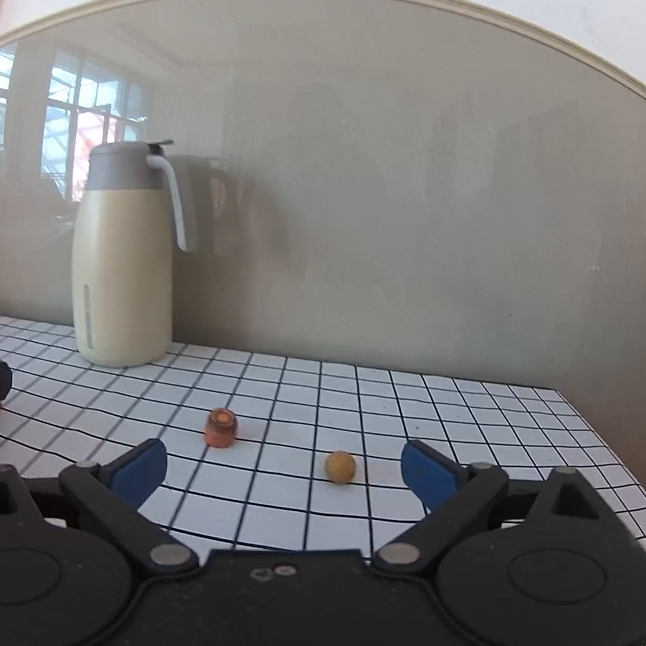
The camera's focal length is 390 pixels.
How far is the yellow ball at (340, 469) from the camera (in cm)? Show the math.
Physical span: about 2.7 cm
Edge pixels: (340, 450), (340, 484)
Span in the image = 484 - 450 = 34 px
Distance from the camera = focal length * physical span / span in the image = 390 * 2.7 / 34 = 31.0 cm
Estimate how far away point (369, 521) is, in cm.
26.8
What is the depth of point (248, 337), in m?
0.560
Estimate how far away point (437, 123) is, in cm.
42.4
